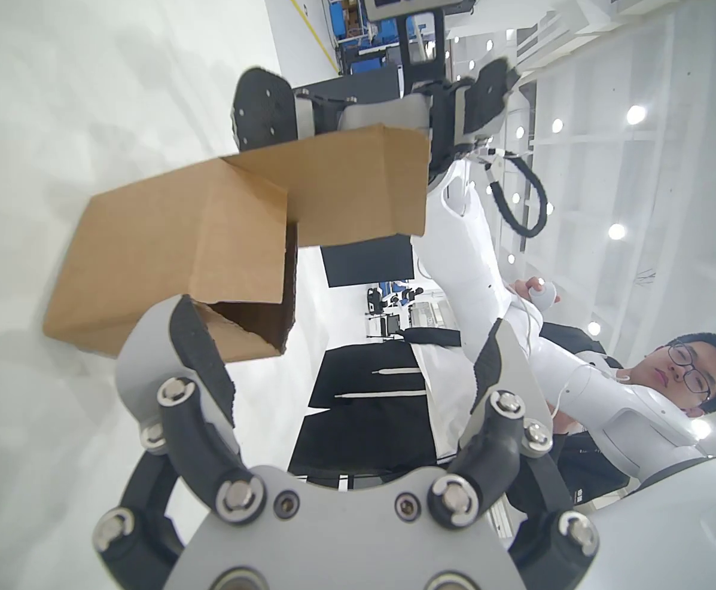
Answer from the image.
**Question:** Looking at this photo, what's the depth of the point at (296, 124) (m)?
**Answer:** 0.167 m

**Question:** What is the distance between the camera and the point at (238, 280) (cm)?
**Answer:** 12.3 cm

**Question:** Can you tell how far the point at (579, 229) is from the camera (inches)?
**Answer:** 203.3 in

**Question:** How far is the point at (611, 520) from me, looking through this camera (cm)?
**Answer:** 30.6 cm

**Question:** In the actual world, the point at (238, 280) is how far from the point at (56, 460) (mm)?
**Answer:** 120 mm

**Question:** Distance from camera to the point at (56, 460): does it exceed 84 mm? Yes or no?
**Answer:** yes

